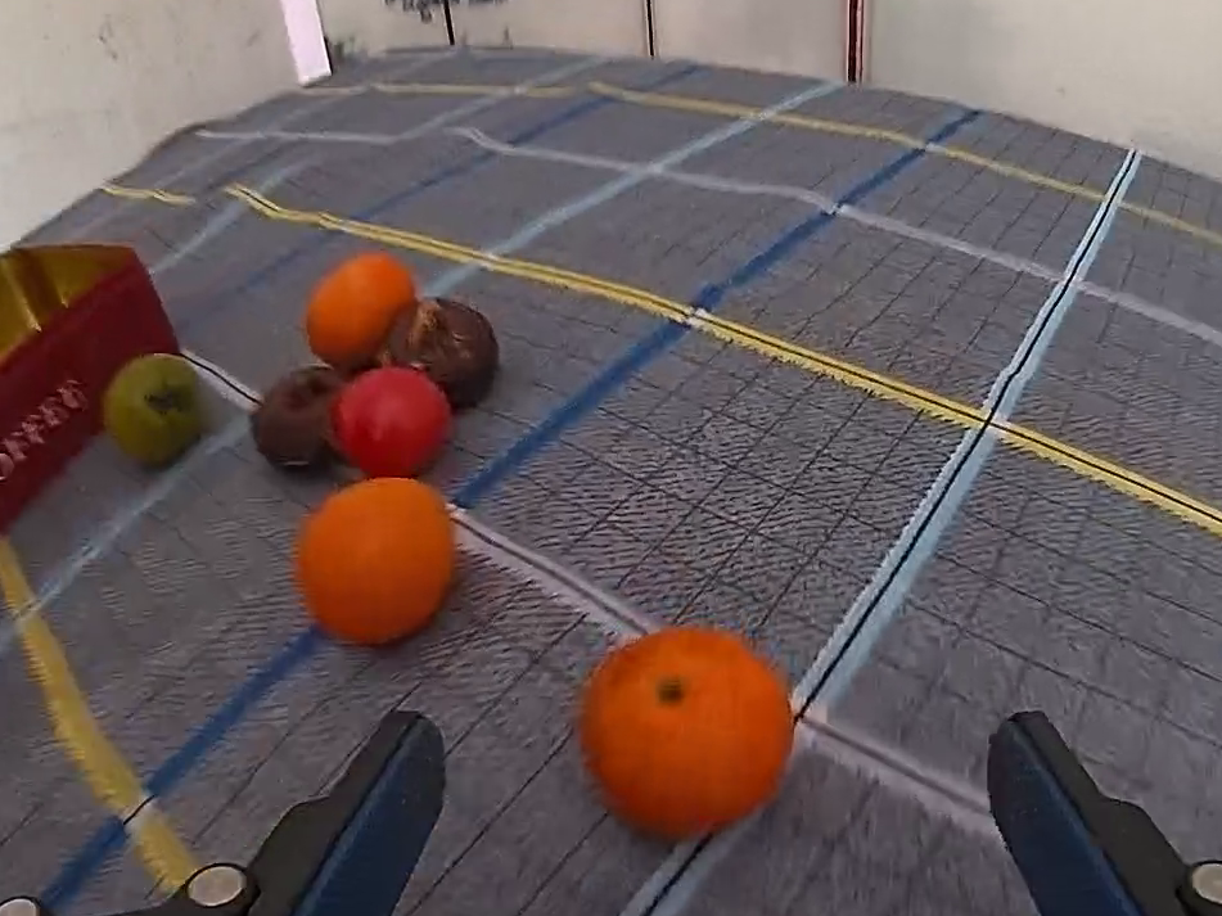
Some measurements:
Query: Compare the orange @ column 688, row 721 with the red fruit @ column 387, row 414: which one is closer to the camera?
Result: orange
Query: Could a parallel gripper set to 2.5 cm close around the orange @ column 688, row 721? (Y/N)
Result: N
Query: Give me the range from the camera to the green fruit @ column 152, row 402. Use cm. No need to be exact. Digits only.
Result: 20
